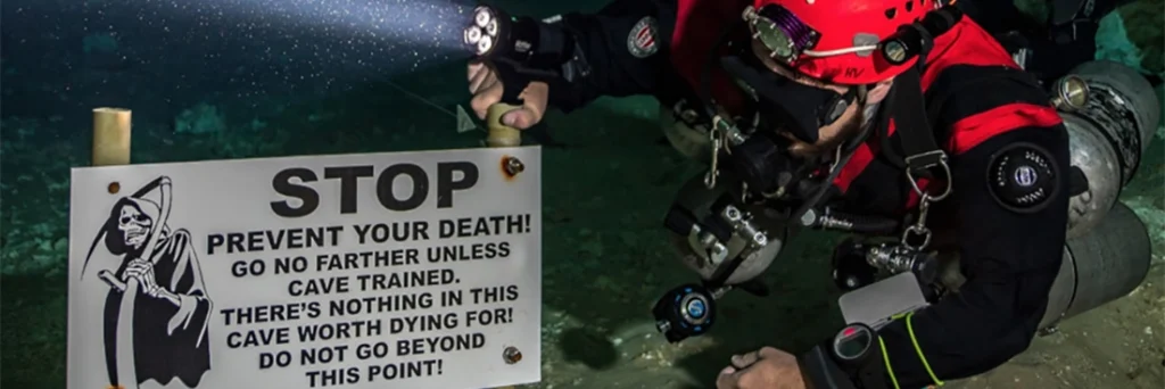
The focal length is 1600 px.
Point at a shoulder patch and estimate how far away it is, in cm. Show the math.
Location: (1023, 178)
Endpoints: (991, 159), (1055, 195)
Apparent size = √((1055 − 991)² + (195 − 159)²) = 73 px
True size ≈ 7.8 cm
Distance from the camera = focal length × true size ÷ apparent size = 1600 × 7.8 ÷ 73 = 171.0 cm
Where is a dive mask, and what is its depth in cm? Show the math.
Location: (787, 99)
Endpoints: (720, 63), (835, 122)
Apparent size = √((835 − 720)² + (122 − 63)²) = 129 px
True size ≈ 14.3 cm
Distance from the camera = focal length × true size ÷ apparent size = 1600 × 14.3 ÷ 129 = 177.4 cm
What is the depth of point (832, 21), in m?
1.76
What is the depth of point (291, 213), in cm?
186.9
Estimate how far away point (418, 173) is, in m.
1.92
